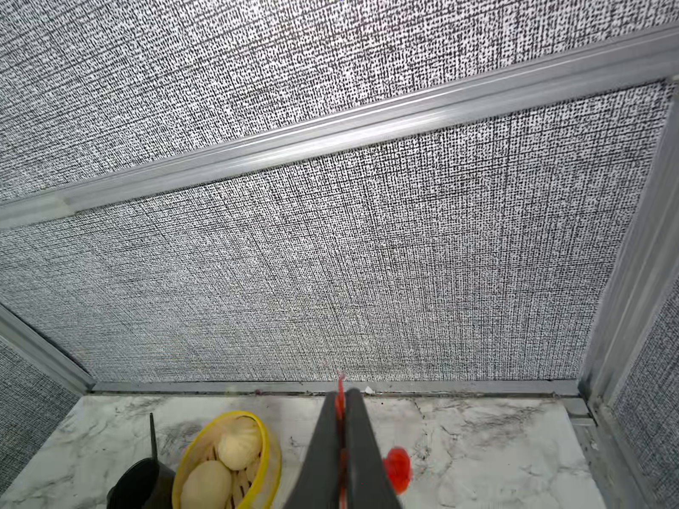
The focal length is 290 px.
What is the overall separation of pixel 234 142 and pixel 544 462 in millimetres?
586

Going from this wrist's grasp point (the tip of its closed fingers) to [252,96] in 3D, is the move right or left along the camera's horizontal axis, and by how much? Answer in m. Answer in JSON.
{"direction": "left", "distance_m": 0.098}

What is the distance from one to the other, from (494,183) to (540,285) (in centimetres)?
16.9

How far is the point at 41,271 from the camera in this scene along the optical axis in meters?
0.57

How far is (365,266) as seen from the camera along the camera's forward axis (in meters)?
0.43

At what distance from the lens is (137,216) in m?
0.45

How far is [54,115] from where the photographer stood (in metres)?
0.37

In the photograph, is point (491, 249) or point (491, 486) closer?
point (491, 249)

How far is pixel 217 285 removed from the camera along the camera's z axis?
512mm

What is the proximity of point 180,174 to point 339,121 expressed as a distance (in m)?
0.21

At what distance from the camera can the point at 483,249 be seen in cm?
37.4

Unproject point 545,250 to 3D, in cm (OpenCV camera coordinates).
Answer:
(26.2, -0.5, 35.9)

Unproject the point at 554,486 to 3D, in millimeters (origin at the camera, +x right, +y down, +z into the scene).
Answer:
(298, 300, 398)

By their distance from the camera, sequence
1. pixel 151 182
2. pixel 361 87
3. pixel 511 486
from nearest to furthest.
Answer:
pixel 361 87
pixel 151 182
pixel 511 486

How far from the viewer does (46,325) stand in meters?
0.69

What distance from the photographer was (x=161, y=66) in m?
0.31

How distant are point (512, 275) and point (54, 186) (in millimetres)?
688

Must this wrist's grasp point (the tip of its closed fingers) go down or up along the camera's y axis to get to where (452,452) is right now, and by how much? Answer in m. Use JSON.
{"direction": "down", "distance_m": 0.244}

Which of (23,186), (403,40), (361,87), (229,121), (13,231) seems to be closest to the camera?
(403,40)

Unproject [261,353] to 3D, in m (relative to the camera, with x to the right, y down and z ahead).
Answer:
(-0.165, 0.193, 0.606)

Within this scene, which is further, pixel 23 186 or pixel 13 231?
pixel 13 231

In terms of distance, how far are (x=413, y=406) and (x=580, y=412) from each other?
259mm

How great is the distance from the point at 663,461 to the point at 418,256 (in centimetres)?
40.0

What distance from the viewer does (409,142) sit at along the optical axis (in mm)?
312

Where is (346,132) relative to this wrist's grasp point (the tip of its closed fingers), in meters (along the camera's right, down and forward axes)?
(0.005, -0.165, 0.191)

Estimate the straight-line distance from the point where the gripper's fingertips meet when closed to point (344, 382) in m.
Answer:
0.54

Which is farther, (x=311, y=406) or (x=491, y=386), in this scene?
(x=311, y=406)
